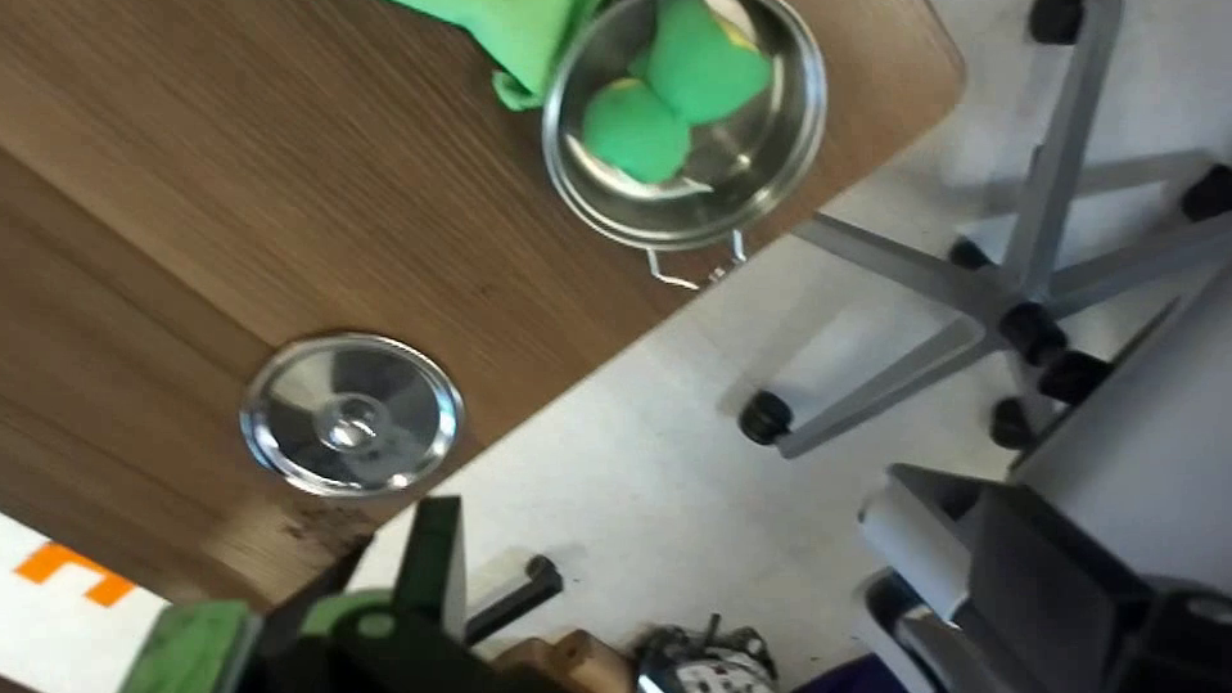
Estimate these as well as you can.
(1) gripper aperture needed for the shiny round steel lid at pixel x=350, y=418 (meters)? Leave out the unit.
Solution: 0.098
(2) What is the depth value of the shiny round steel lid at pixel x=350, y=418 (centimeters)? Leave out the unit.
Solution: 42.7
